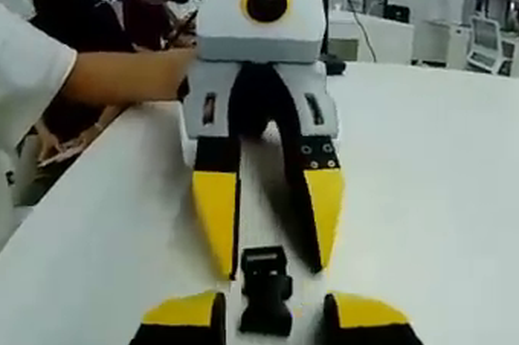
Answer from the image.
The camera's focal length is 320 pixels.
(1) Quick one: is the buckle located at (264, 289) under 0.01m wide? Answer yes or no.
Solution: no
